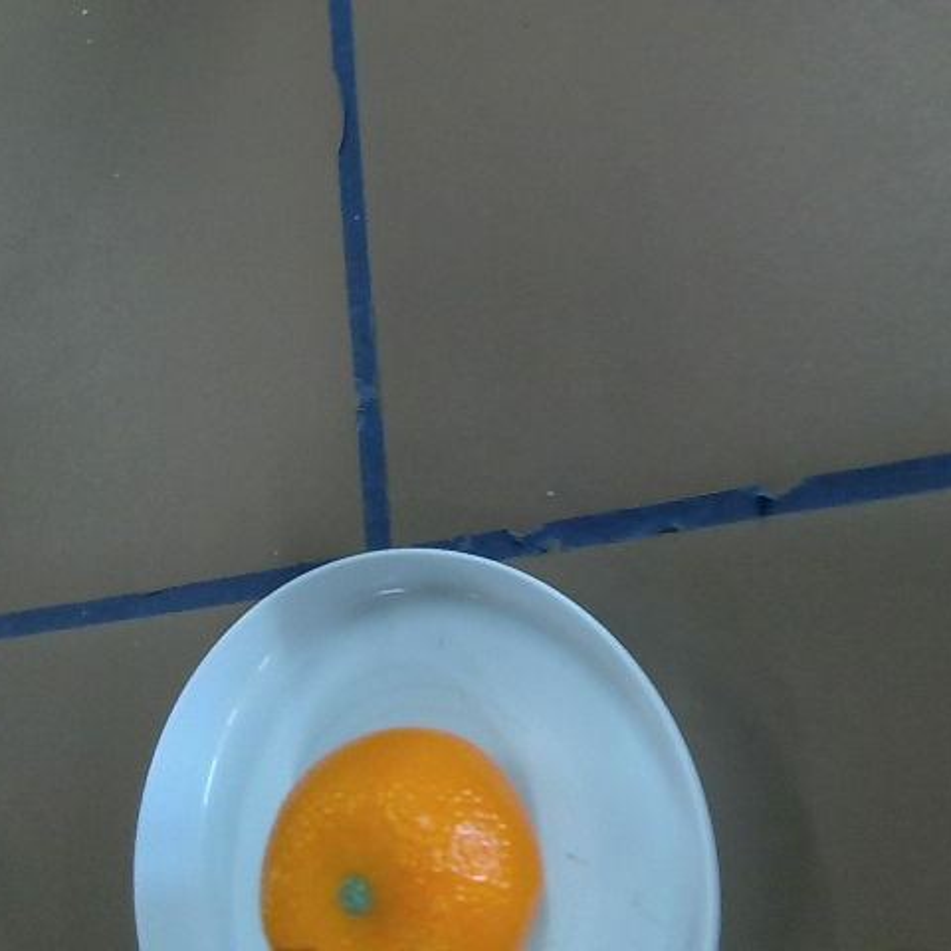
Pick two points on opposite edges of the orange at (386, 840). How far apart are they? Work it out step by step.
Physical size ≈ 7.5 cm
Edge pixels: (270, 840), (537, 840)
Size in pixels = 537 − 270 = 267 px
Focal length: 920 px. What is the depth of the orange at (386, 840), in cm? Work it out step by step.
Depth = focal length × physical size ÷ size in pixels = 920 × 7.5 ÷ 267 = 25.8 cm
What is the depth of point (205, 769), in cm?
30.9
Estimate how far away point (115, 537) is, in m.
0.353
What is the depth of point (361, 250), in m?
0.339
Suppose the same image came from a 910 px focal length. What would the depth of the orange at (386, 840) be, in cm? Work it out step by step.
Depth = focal length × physical size ÷ size in pixels = 910 × 7.5 ÷ 267 = 25.6 cm
